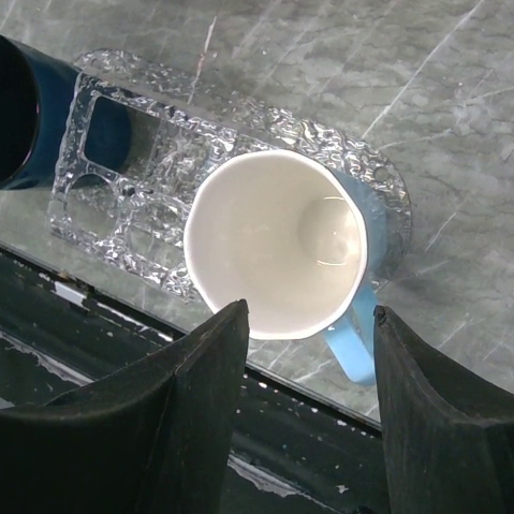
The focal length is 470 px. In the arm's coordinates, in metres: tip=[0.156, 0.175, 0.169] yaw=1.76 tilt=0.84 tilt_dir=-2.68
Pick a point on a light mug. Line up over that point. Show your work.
Light mug: at (288, 224)
Spot straight below the gripper: (343, 292)
Offset right in the picture ~ -0.057 m
Offset up in the picture ~ 0.026 m
Picture right, in the arm's axes = (cos(yaw), sin(yaw)) = (cos(1.76), sin(1.76)) = (-0.188, 0.982)
Picture up, in the arm's axes = (-sin(yaw), cos(yaw)) = (-0.982, -0.188)
Move = offset right * picture right + offset up * picture up = -0.057 * (-0.188, 0.982) + 0.026 * (-0.982, -0.188) = (-0.015, -0.061) m
New position = tip + move = (0.156, 0.175) + (-0.015, -0.061) = (0.141, 0.114) m
Length of the move = sqrt((-0.015)**2 + (-0.061)**2) = 0.063 m
Lined up before the move (within 0.02 m)? 0.063 >= 0.02, so no
